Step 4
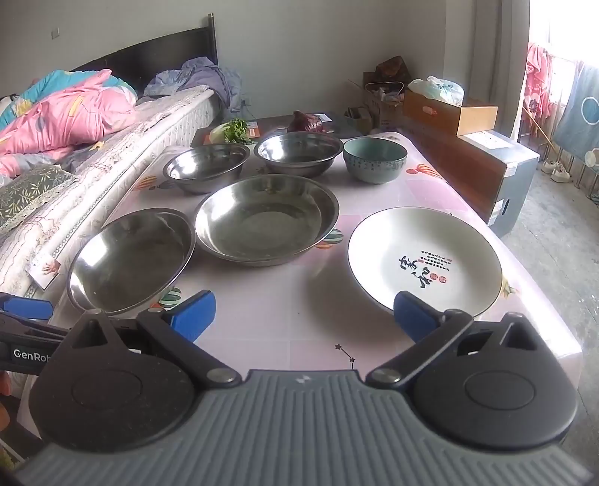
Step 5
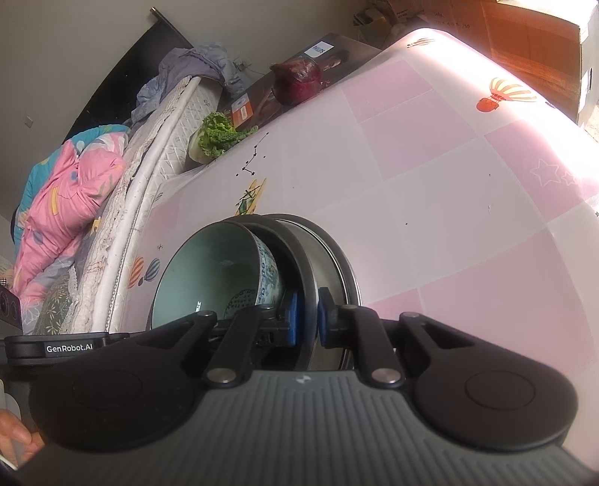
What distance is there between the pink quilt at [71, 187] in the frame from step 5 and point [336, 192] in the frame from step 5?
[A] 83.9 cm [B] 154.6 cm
A
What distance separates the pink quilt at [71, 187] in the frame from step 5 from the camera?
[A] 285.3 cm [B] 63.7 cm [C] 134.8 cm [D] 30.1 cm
B
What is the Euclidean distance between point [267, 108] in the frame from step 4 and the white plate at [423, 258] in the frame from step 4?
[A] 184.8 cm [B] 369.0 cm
A
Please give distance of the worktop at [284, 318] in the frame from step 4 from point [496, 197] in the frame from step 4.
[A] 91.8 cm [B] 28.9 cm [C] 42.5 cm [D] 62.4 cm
A
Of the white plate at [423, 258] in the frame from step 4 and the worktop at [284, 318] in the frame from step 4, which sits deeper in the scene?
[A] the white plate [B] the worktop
A
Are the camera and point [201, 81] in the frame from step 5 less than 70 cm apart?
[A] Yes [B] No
B
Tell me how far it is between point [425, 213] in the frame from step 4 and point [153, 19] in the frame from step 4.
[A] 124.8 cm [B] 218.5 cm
B
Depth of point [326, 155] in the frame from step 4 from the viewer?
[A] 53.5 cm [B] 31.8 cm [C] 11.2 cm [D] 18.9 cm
A
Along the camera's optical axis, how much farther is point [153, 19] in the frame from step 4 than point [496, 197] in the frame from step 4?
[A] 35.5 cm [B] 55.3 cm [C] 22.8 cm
B
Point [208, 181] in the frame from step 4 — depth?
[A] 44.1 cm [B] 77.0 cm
A
